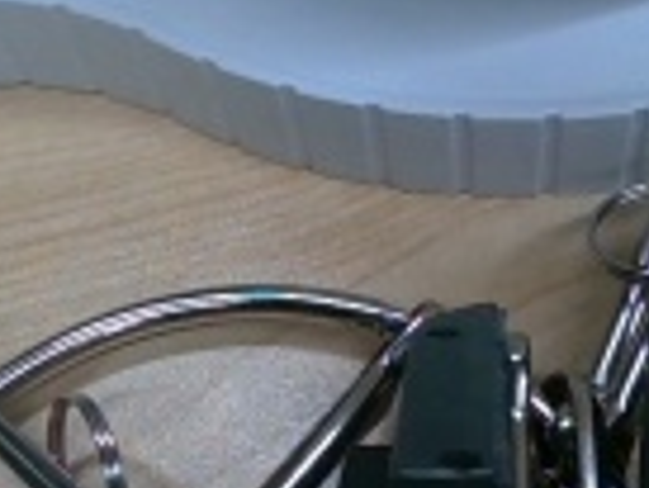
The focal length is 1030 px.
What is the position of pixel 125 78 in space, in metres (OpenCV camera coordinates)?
(-0.024, -0.020, 0.135)

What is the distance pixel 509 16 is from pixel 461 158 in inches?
0.69

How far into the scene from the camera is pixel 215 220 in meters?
0.13

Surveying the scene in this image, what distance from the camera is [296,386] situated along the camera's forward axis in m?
0.12

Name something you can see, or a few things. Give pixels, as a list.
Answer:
- large ring (130, 324)

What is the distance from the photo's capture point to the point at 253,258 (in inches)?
4.97

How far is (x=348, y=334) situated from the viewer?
0.392ft

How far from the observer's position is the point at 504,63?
0.12 meters

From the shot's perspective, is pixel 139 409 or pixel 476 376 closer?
pixel 476 376

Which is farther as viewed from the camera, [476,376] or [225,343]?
[225,343]

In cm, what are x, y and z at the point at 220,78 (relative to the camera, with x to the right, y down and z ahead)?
(-1.1, -1.9, 12.4)

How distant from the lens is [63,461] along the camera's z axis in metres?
0.12

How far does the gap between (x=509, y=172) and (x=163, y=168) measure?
0.04 meters

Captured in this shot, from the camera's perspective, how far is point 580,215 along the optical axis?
122 millimetres

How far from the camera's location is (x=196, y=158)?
0.13 meters
